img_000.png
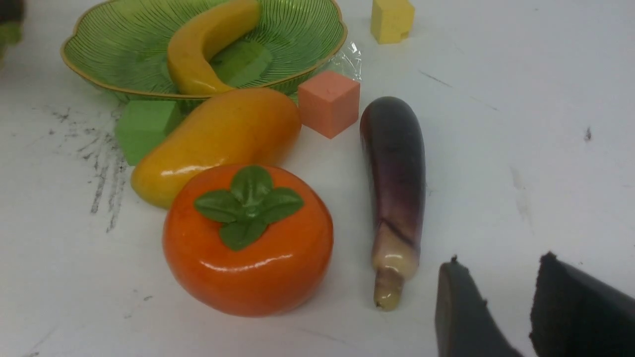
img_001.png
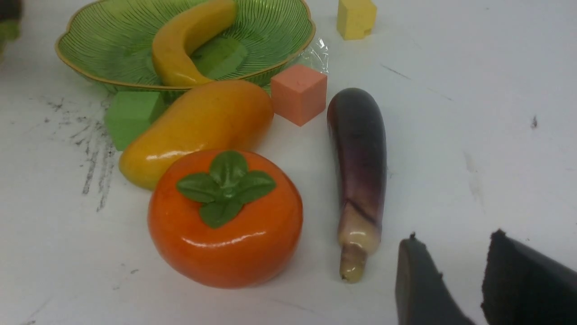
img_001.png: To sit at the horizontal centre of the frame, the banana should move right.
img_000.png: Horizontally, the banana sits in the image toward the left.
